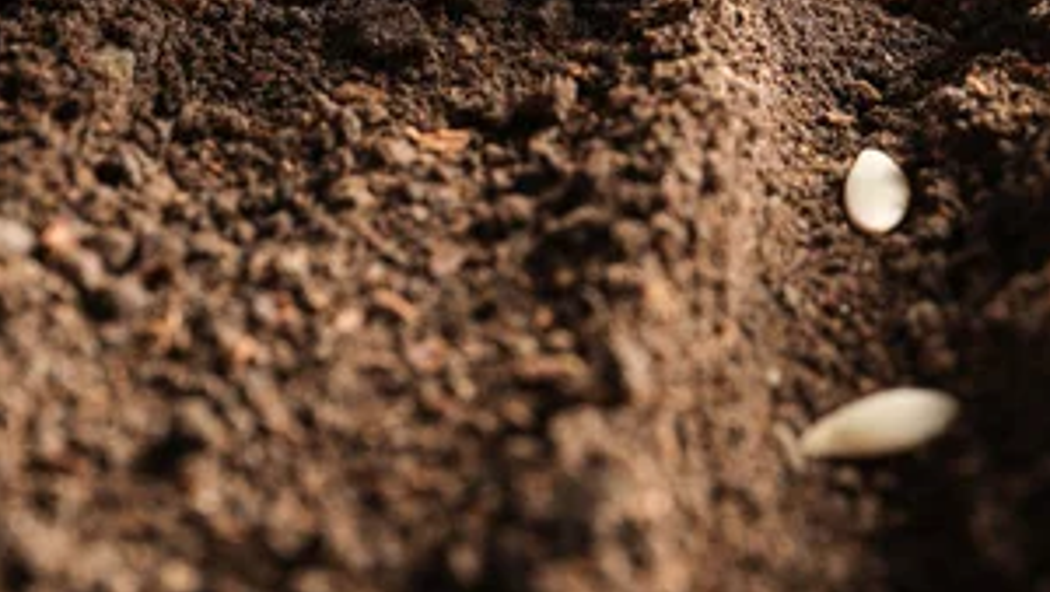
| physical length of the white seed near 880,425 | 1.0 centimetres |
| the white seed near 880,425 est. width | 0.4 centimetres |
